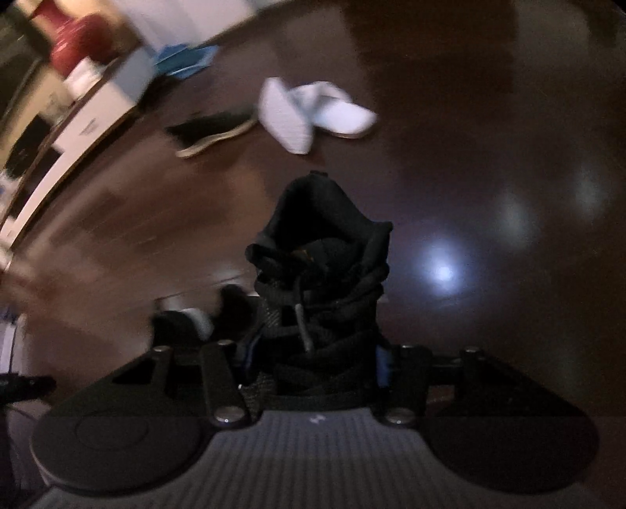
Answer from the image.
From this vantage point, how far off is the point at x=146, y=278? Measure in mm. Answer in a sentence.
Along the camera's viewing axis, the point at x=146, y=278 is 595mm out.

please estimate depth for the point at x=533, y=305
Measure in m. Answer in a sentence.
From the lens, the point at x=533, y=305 is about 0.314m away.

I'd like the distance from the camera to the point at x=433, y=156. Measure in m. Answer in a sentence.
The range from the camera to the point at x=433, y=156 is 0.445m.

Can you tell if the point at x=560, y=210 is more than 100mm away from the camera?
Yep

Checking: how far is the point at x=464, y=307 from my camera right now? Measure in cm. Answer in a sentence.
The point at x=464, y=307 appears at a camera distance of 35.1cm.

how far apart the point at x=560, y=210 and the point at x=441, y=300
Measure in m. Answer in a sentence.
The distance from the point at x=560, y=210 to the point at x=441, y=300 is 0.252m.

